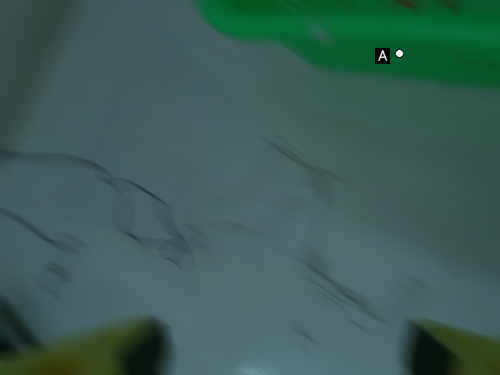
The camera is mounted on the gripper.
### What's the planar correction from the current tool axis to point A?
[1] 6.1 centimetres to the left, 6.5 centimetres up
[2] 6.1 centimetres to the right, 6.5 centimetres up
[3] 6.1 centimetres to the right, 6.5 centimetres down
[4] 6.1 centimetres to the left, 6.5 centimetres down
2

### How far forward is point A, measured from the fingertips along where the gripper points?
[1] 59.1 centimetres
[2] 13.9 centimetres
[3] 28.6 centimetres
2

